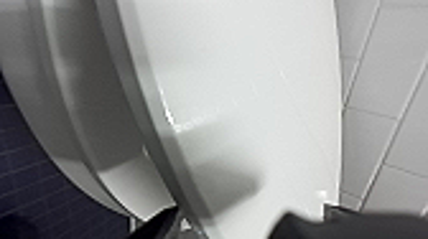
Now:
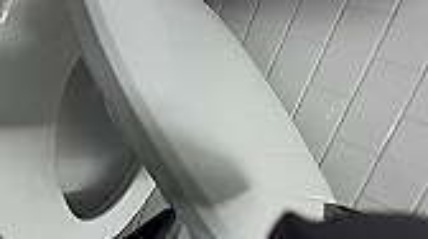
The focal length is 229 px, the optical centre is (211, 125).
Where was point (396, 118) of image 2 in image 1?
out of view
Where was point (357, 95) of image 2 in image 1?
out of view
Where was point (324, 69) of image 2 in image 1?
out of view
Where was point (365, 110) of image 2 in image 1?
out of view
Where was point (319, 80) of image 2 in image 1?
out of view
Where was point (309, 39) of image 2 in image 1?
out of view
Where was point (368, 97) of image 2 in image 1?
out of view
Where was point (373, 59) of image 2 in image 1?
out of view
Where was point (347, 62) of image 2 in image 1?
out of view
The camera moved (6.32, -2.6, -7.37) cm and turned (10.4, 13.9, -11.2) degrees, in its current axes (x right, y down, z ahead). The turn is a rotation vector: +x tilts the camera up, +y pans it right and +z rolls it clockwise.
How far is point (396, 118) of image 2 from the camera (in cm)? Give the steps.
Match in image 1: out of view, so can't triangulate
Depth ≈ 34.9 cm
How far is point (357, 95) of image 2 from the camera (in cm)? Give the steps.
Match in image 1: out of view, so can't triangulate
Depth ≈ 36.6 cm
